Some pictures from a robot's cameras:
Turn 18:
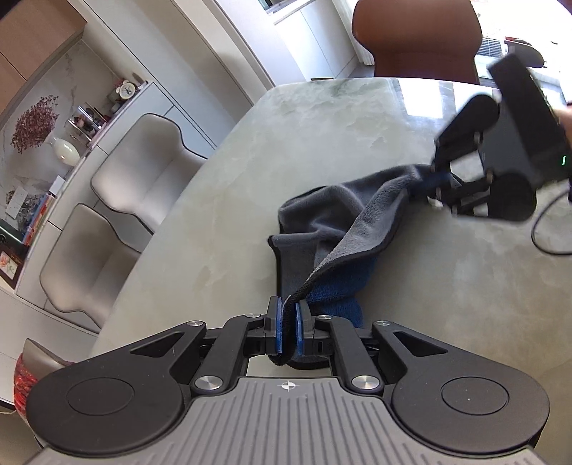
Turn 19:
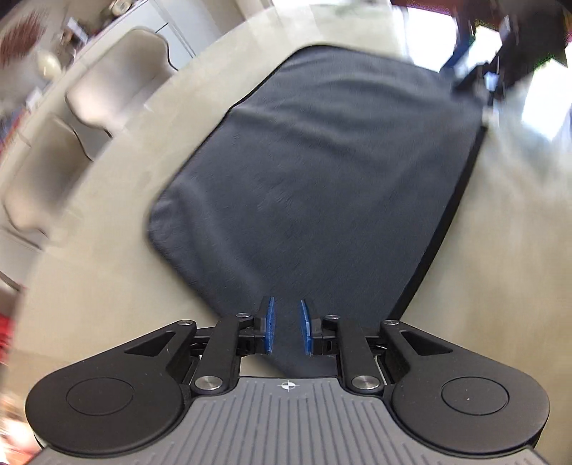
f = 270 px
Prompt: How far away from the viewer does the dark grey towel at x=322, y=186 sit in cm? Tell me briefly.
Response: Looks like 21.6 cm.

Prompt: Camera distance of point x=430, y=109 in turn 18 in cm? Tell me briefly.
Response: Close to 38.4 cm.

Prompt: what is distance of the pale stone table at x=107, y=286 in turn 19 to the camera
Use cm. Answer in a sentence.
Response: The camera is 27.2 cm from the pale stone table at x=107, y=286 in turn 19.

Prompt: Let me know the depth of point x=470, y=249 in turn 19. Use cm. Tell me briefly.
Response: Somewhere near 16.3 cm.

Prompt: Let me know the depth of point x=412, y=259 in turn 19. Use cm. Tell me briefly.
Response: About 17.2 cm from the camera.

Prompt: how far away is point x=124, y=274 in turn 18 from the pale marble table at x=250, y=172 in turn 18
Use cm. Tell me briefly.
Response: Just about 80.3 cm.

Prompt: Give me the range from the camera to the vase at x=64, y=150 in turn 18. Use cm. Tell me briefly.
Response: 90.6 cm.

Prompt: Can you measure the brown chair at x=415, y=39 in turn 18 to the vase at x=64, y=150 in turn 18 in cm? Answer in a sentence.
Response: They're about 154.3 cm apart.

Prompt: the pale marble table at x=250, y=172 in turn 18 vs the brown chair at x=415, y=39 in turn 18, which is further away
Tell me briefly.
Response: The brown chair.

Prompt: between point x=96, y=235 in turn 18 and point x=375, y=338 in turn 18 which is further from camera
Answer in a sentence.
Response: That would be point x=96, y=235 in turn 18.

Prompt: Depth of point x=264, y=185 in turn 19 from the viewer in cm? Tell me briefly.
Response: 23.5 cm, roughly.

